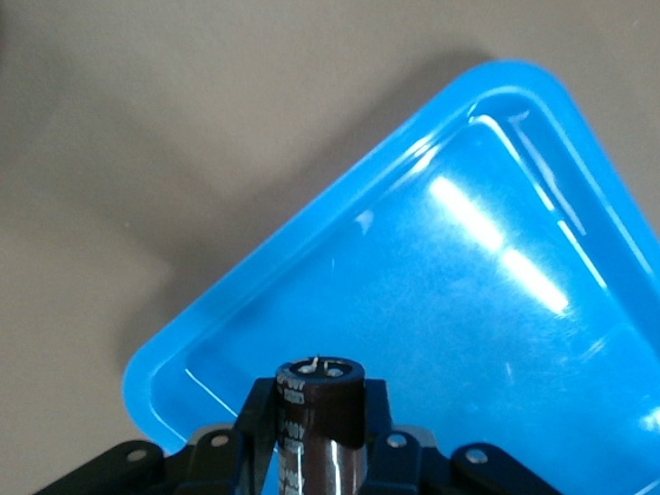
**How far off is the surface at column 275, row 477 from the surface at column 337, row 246, in centimetres? No need to be exact. Digits only.**
14

**Tell me if the electrolytic capacitor @ column 318, row 450 is nearer to the camera than 10 centimetres. Yes or no?**
no

**Is it the surface at column 601, row 482 or the surface at column 337, row 246 that's farther from the camera?**
surface at column 601, row 482

**Is the surface at column 275, row 477 more remote from the camera than the surface at column 341, row 50? Yes or no?**
yes

**From where this photo was taken, how far away is the surface at column 443, row 58, in centimetres? No need to be exact. Digits only.**
22

**depth of the surface at column 654, row 45
Report lengths in centimetres. No need to be exact. Digits only.**
22

